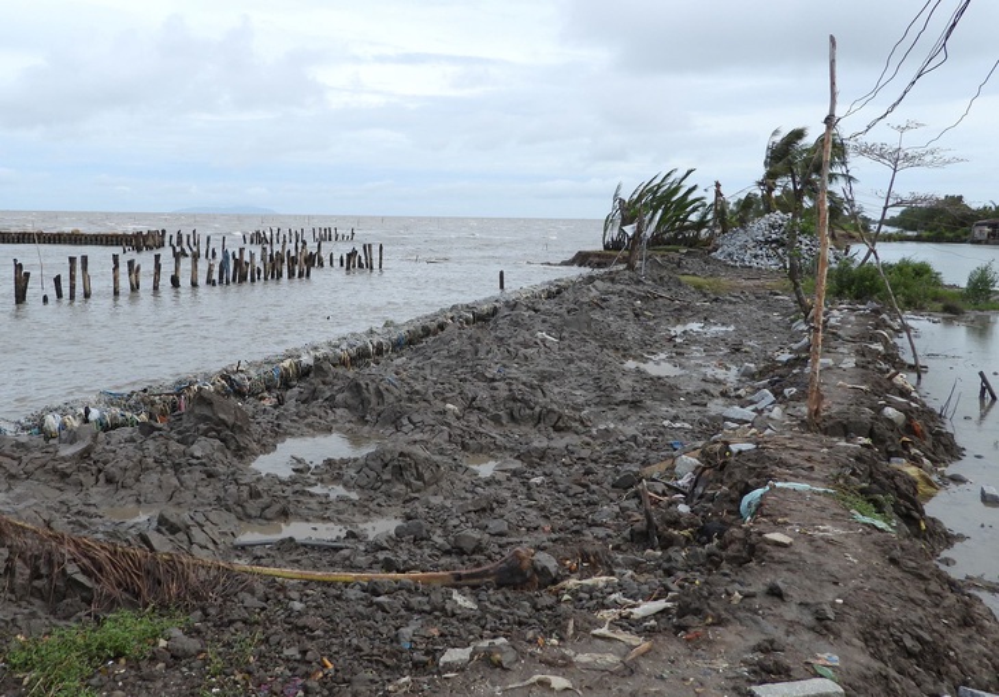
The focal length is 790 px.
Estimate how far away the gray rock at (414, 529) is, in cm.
518.0
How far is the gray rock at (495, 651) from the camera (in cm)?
336.5
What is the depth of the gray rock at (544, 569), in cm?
430.5
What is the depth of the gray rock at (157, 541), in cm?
466.8
